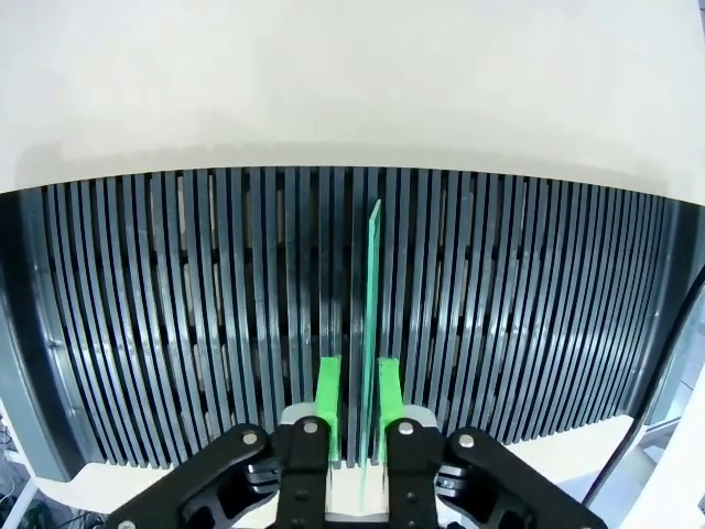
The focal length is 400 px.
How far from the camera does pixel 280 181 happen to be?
0.18 m

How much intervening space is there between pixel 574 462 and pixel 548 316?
0.19 m

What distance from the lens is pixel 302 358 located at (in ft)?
0.67

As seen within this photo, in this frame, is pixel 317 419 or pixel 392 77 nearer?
pixel 317 419

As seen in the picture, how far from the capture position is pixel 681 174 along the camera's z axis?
9.10 inches

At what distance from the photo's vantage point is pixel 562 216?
0.659 feet

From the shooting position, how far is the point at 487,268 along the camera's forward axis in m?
0.20

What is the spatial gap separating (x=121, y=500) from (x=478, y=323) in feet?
0.98

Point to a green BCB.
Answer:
(370, 299)

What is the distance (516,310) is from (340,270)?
105 millimetres

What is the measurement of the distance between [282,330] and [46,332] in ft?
0.46

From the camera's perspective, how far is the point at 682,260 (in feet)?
0.69

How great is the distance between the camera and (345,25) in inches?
6.96

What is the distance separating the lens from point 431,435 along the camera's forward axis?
102 millimetres

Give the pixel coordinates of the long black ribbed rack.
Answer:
[166, 299]

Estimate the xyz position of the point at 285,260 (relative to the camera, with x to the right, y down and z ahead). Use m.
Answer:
(-0.032, -0.007, 0.191)

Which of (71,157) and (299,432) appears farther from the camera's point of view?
(71,157)

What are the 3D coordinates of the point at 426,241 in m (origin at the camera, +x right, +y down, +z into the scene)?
(0.039, -0.017, 0.198)

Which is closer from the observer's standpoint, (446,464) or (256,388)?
(446,464)
